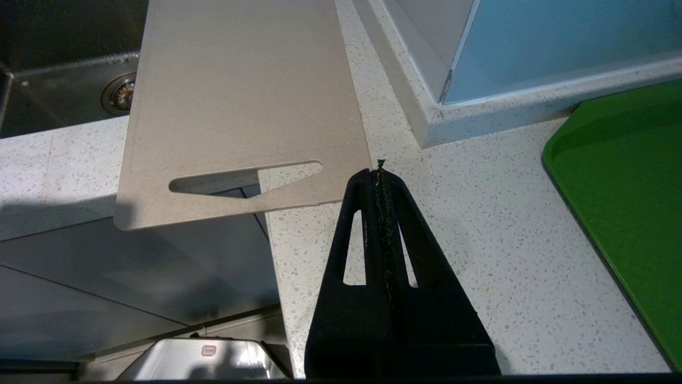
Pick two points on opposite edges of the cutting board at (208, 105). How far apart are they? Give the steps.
Real size ≈ 24.4 cm
Edges: (130, 116), (353, 86)
Apparent size = sqrt((353 - 130)^2 + (116 - 86)^2) = 225 px
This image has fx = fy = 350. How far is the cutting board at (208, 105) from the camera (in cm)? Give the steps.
Distance from the camera = focal length * real size / apparent size = 350 * 24.4 / 225 = 38.0 cm
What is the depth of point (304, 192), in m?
0.324
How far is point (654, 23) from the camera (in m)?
0.299
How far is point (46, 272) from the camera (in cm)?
44.9
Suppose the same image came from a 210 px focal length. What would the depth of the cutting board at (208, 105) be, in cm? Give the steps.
Distance from the camera = focal length * real size / apparent size = 210 * 24.4 / 225 = 22.8 cm
